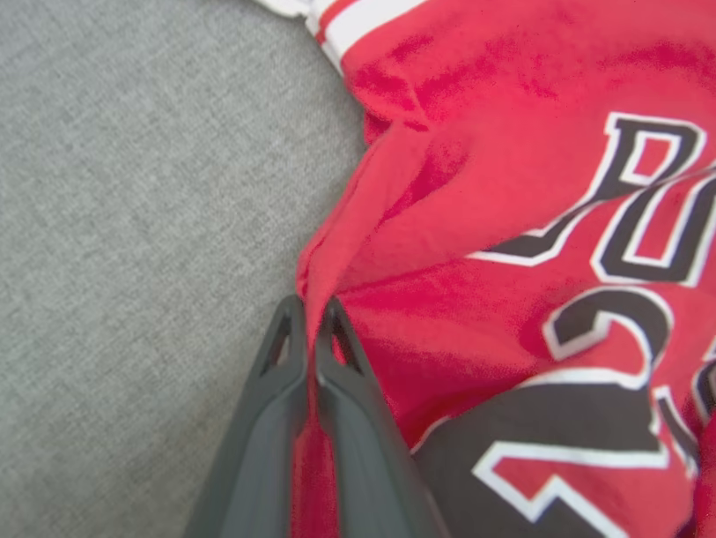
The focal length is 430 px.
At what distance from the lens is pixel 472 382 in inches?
4.04

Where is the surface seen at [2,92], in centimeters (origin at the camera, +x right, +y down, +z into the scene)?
(-9.8, -4.8, 10.7)

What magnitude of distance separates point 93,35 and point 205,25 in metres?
0.032

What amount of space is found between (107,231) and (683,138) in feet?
0.512

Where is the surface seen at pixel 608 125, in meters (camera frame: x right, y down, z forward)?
(0.068, -0.039, 0.120)

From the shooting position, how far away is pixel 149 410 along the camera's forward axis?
0.106 m

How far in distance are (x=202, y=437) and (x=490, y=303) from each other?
7.9 centimetres

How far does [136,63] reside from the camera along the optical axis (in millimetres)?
114

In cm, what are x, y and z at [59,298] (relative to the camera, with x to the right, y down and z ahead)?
(-7.6, 0.8, 10.4)

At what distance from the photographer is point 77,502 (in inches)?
3.99

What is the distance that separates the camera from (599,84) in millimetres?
125

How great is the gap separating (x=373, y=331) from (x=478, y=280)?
0.030m

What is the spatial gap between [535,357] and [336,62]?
0.294 feet

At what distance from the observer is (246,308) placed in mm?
112

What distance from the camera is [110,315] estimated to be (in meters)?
0.106

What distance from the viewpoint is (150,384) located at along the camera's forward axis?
106 millimetres

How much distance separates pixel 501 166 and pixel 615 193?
0.105ft

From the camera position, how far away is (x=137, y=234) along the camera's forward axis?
0.109m
